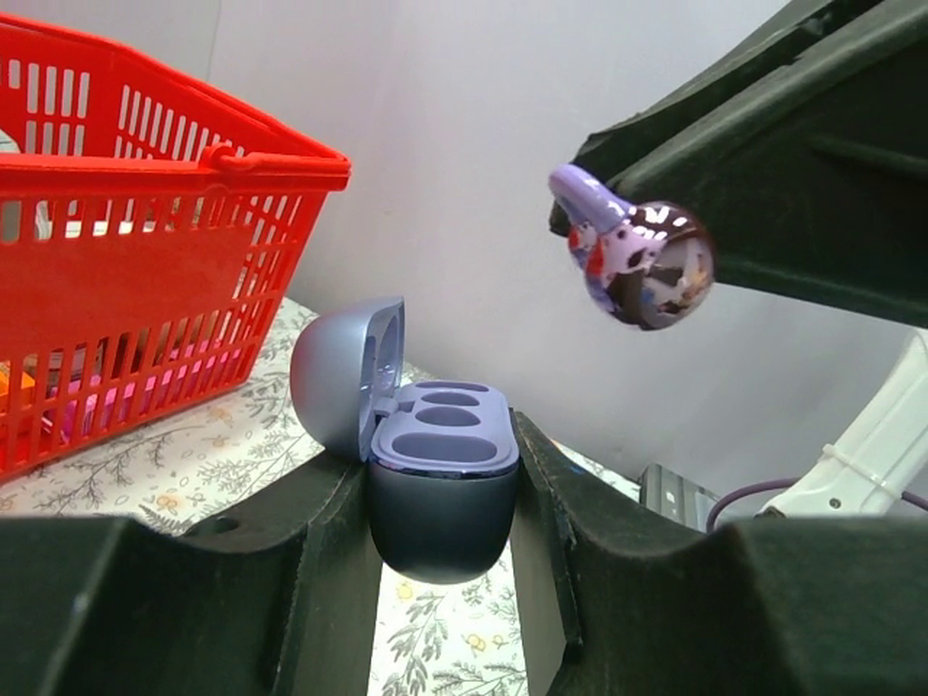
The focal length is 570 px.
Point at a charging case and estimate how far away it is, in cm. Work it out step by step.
Pixel: (437, 441)
Opposite edges: (343, 311), (494, 561)
Size in pixels = √((494 − 343)² + (561 − 311)²) = 292 px
True size ≈ 5.1 cm
Distance = focal length × true size ÷ size in pixels = 570 × 5.1 ÷ 292 = 10.0 cm
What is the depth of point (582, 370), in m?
0.71
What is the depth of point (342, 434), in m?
0.10
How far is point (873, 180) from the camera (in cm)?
9.1
